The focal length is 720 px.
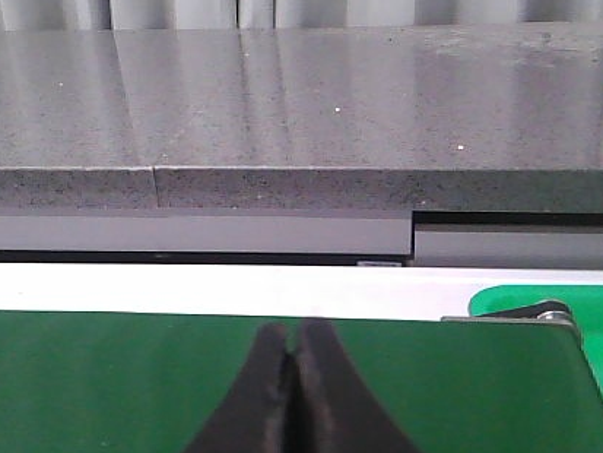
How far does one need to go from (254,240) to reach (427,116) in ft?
0.721

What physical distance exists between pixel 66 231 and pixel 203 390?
0.319m

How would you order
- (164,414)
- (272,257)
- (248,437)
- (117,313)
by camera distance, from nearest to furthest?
(248,437), (164,414), (117,313), (272,257)

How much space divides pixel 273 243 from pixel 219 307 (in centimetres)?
8.8

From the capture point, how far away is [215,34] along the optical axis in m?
1.132

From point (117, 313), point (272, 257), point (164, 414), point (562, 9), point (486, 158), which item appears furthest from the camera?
point (562, 9)

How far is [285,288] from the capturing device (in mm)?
606

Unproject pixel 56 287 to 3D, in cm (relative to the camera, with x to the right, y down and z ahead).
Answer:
(-21.2, 5.2, 62.4)

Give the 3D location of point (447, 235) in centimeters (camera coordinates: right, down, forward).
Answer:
(12.7, 0.8, 63.0)

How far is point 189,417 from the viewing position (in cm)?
36.7

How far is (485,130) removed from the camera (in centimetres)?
66.9

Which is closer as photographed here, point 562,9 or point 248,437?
point 248,437

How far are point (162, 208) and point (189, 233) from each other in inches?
1.38

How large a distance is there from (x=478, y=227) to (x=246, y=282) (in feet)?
0.675

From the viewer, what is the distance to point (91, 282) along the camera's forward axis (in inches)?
24.70

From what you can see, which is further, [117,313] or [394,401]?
[117,313]

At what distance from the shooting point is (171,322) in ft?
1.453

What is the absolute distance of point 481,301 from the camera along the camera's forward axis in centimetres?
52.3

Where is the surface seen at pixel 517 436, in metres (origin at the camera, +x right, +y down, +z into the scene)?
(0.102, 0.098, 0.349)

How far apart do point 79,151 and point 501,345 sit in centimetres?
42.0

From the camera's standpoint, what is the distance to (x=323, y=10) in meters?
1.153

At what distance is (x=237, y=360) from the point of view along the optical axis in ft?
1.338

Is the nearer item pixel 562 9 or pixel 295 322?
pixel 295 322
